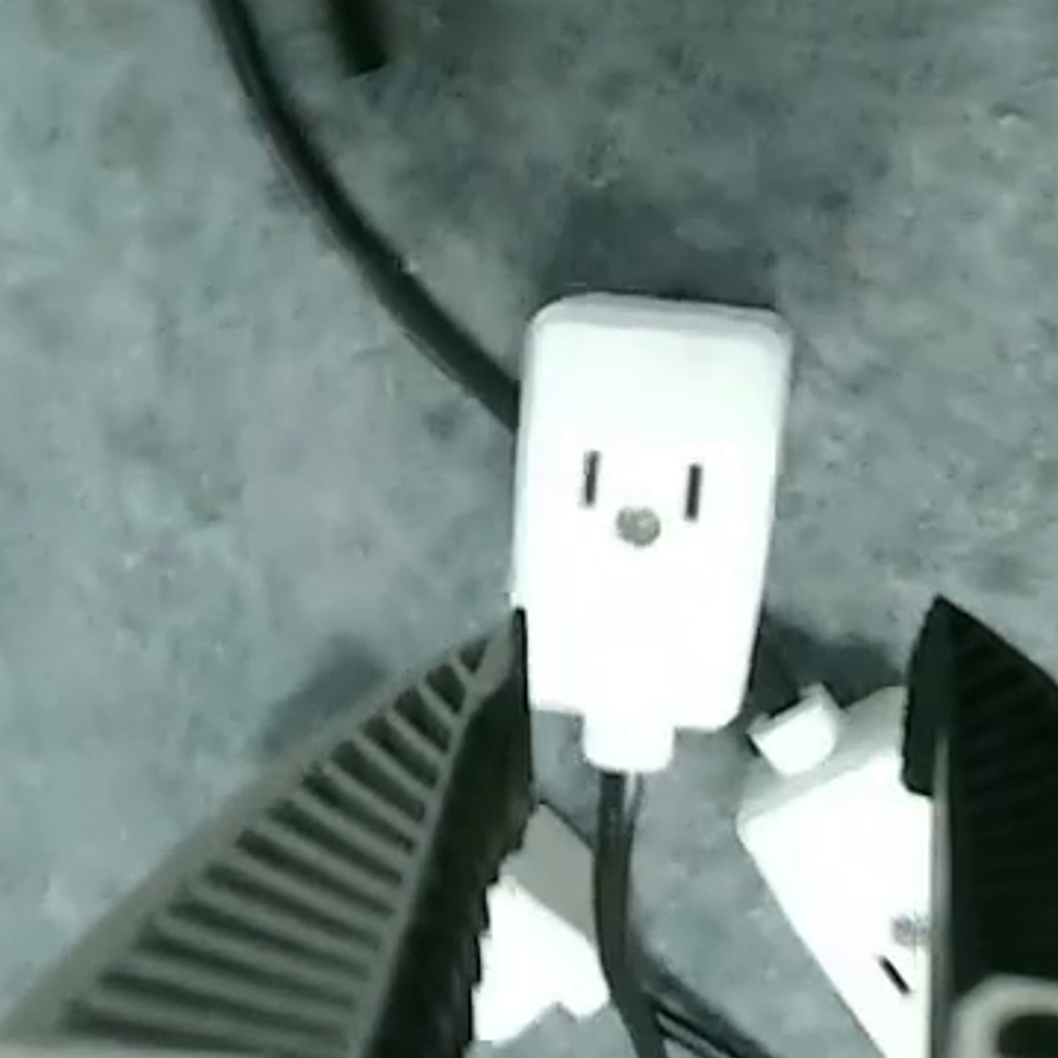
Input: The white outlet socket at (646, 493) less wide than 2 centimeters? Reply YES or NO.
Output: NO
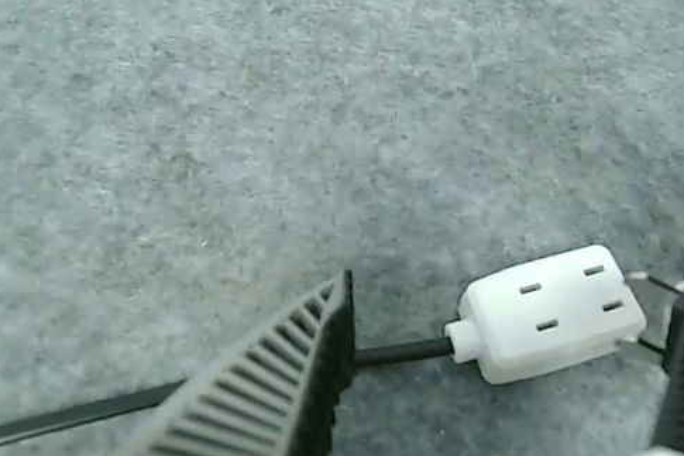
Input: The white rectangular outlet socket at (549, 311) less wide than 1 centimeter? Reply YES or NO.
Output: NO
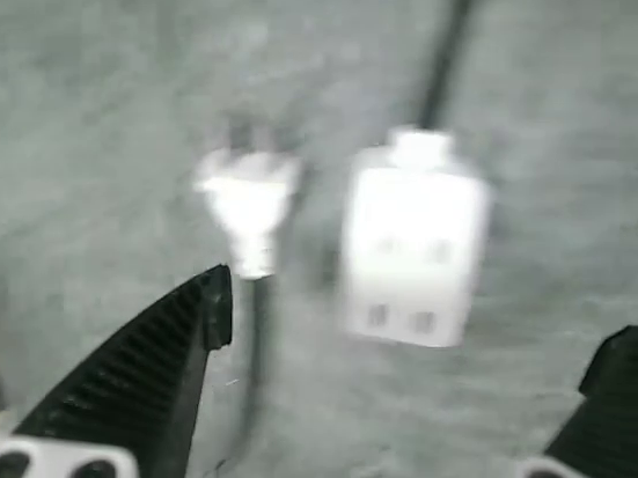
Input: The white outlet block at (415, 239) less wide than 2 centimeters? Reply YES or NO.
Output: NO
